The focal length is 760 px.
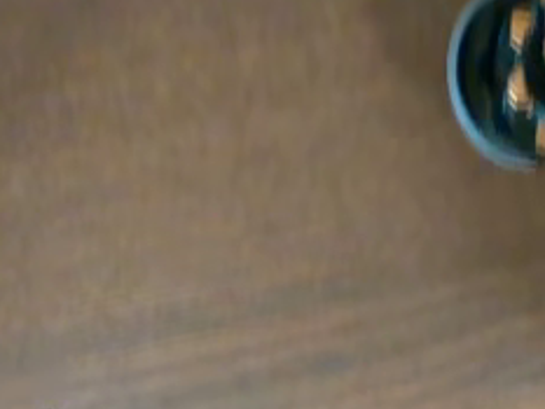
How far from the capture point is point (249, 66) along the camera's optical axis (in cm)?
24.1

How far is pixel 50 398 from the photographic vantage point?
0.263 m

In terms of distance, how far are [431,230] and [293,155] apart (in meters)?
0.049

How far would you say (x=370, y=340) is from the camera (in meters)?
0.240

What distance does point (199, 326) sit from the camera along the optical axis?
25.1 centimetres

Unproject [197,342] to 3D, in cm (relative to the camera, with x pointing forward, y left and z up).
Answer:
(25.1, 2.3, -4.4)

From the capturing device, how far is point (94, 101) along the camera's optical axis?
0.252 meters

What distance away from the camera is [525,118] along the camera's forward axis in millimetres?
193

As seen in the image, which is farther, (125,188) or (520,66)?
(125,188)

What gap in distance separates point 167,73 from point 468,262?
4.42 inches

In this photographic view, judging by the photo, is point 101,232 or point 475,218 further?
point 101,232

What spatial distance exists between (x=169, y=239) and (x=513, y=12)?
128mm

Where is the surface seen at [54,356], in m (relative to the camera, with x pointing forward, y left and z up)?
(0.262, 0.070, -0.050)

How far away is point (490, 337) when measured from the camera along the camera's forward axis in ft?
0.761

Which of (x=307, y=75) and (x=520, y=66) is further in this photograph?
(x=307, y=75)

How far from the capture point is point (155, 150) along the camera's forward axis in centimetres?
24.9

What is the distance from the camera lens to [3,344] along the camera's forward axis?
0.870 ft

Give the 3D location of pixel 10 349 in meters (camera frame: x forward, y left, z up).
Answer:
(0.265, 0.085, -0.048)

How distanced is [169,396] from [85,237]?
58 mm

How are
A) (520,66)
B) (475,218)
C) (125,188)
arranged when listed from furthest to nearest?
1. (125,188)
2. (475,218)
3. (520,66)

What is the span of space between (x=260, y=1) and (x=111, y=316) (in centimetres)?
11.3

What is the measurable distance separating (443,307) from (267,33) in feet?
0.333

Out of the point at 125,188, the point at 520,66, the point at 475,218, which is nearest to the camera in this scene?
the point at 520,66
